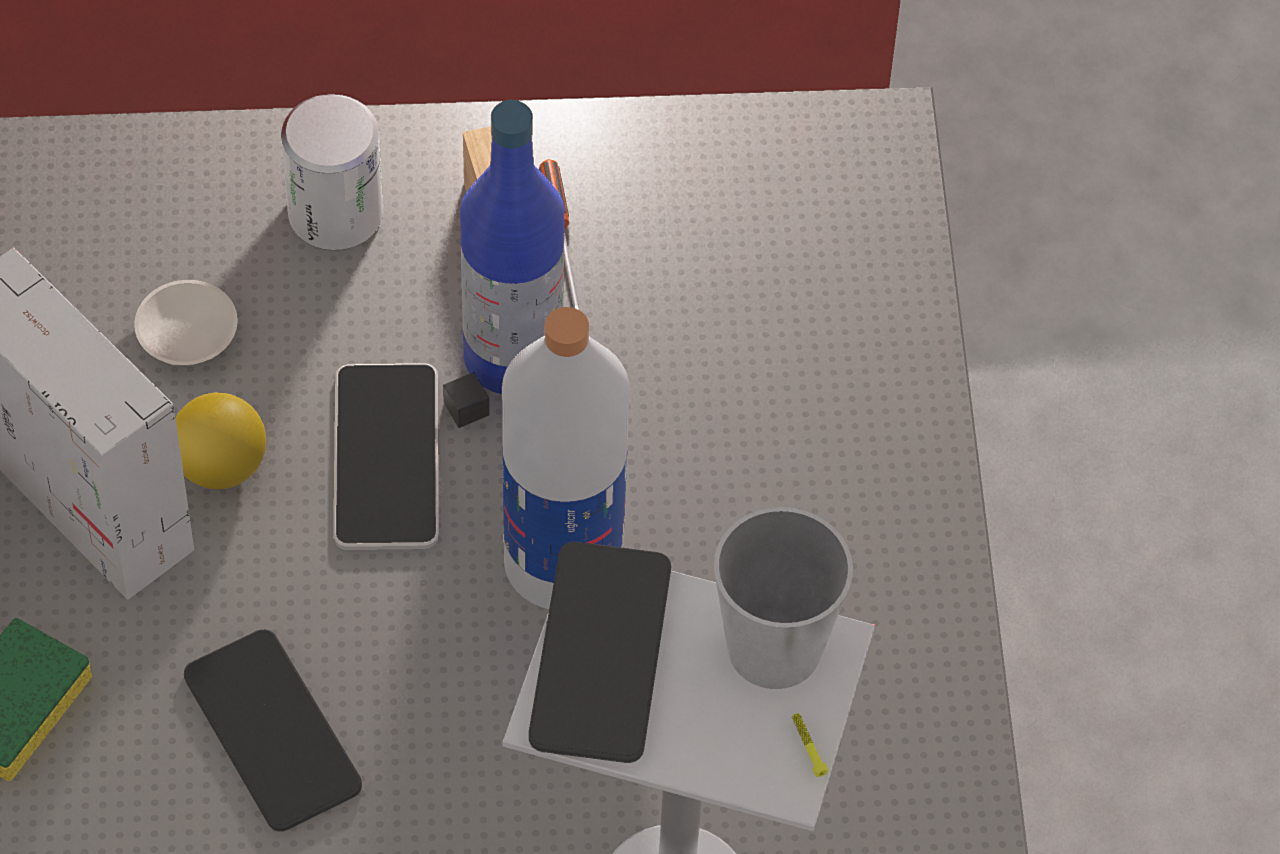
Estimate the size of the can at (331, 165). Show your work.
True size ≈ 12.5 cm
Edge pixels: (327, 95), (337, 249)
Size in the image = √((337 − 327)² + (249 − 95)²) = 154 px
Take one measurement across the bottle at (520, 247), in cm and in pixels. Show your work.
True size ≈ 7.4 cm
Edge pixels: (461, 247), (563, 247)
Size in the image = 563 − 461 = 102 px
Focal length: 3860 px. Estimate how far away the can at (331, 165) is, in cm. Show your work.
Distance from the camera = focal length × true size / size in the image = 3860 × 12.5 / 154 = 313.3 cm
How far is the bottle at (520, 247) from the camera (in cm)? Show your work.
Distance from the camera = focal length × true size / size in the image = 3860 × 7.4 / 102 = 280.0 cm
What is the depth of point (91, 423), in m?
2.674
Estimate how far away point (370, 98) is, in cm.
344.4
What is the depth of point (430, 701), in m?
2.793
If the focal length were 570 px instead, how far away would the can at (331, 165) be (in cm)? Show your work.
Distance from the camera = focal length × true size / size in the image = 570 × 12.5 / 154 = 46.3 cm
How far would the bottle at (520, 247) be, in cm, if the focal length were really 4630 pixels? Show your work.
Distance from the camera = focal length × true size / size in the image = 4630 × 7.4 / 102 = 335.9 cm
